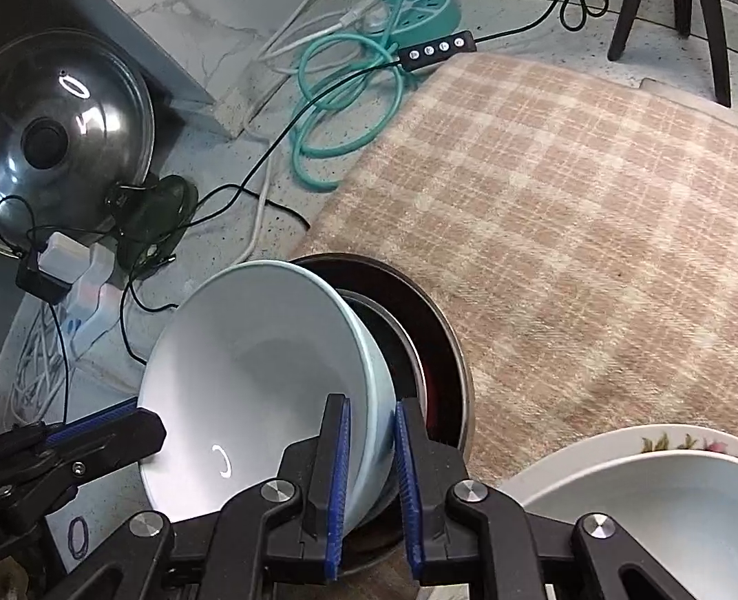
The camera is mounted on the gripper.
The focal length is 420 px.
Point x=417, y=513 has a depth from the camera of 7.3 centimetres.
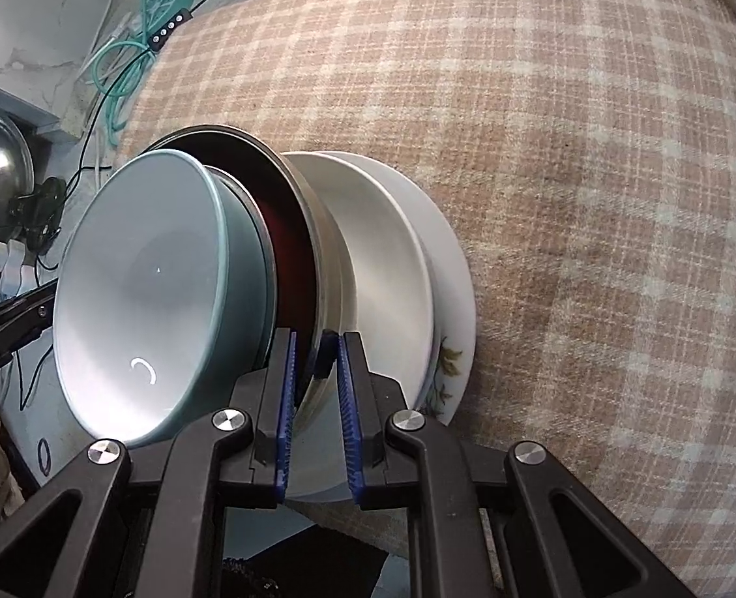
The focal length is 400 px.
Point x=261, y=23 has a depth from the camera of 30.5 centimetres.
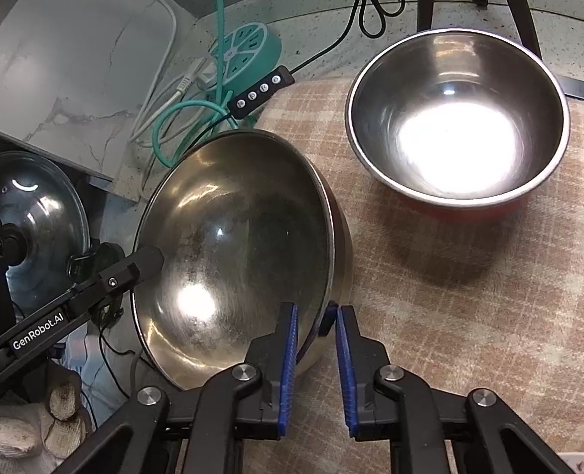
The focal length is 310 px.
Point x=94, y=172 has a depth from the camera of 35.9 centimetres.
